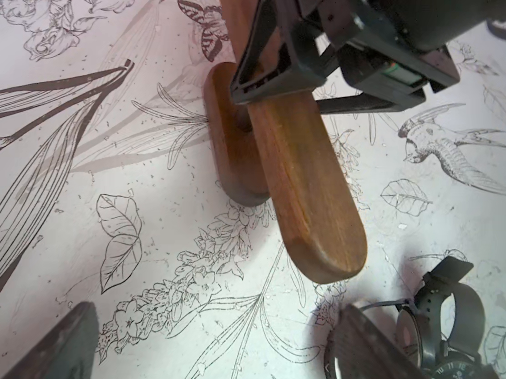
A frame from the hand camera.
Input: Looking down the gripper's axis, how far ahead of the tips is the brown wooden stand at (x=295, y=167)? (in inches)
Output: Roughly 3.0 in ahead of the tips.
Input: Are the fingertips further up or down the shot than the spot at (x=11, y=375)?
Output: In the shot, the fingertips appear further up.
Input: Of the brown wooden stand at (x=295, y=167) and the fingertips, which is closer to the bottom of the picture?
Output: The fingertips are closer to the bottom edge than the brown wooden stand at (x=295, y=167).
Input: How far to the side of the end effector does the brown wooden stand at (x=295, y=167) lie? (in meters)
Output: That's 0.040 m to the right.
